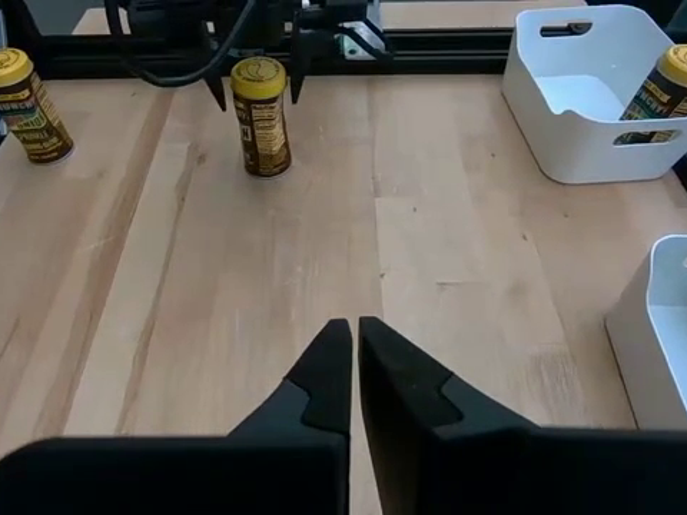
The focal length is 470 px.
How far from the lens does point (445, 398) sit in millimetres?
69

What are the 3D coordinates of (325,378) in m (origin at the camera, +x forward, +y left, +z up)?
(0.074, 0.003, -0.019)

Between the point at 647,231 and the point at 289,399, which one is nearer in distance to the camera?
the point at 289,399

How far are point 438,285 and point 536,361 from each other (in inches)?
3.68

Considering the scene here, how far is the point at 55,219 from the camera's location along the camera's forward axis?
42.8 cm

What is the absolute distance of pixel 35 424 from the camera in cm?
31.4

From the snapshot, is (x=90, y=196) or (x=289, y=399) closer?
(x=289, y=399)

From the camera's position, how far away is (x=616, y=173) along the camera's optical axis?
46.9 cm

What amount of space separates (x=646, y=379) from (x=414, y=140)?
0.307m

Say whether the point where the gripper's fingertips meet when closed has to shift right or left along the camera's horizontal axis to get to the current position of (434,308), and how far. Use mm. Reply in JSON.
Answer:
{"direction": "right", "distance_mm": 72}

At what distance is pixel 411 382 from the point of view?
0.074 meters

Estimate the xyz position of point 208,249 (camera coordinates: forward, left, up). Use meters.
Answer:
(0.414, 0.124, 0.007)

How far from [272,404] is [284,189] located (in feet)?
1.342

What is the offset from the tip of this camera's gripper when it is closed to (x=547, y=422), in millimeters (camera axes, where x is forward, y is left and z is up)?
(226, -141, -97)

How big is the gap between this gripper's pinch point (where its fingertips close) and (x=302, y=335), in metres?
0.263

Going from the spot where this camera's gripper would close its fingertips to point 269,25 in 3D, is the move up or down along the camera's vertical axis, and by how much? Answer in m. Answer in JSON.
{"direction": "up", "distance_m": 0.177}

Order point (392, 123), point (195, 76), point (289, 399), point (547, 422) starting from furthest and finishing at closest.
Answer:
point (392, 123), point (195, 76), point (547, 422), point (289, 399)

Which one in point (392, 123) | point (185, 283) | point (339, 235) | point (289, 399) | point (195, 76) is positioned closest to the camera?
point (289, 399)

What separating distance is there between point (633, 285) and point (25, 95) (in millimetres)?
543

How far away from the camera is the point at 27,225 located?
16.64 inches

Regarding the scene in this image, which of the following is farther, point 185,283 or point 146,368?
point 185,283

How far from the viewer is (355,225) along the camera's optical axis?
0.436m

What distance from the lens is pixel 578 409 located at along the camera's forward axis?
1.120 ft

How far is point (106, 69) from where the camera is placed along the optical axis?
564 millimetres

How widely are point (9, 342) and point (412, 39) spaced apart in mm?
560

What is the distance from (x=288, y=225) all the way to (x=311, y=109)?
0.179m

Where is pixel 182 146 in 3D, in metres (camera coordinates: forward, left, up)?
(0.496, 0.178, 0.122)
